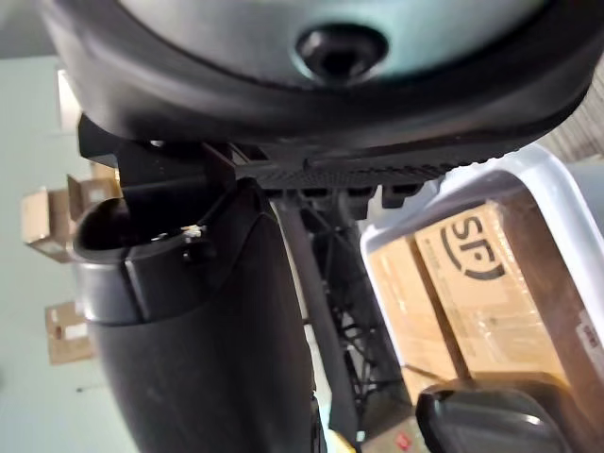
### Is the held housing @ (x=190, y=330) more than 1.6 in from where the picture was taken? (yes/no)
yes

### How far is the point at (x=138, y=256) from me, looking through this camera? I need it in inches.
about 1.8 in

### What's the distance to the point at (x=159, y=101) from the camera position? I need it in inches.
about 2.0 in

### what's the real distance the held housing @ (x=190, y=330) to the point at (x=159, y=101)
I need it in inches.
about 1.6 in

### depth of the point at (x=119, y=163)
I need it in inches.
about 2.5 in

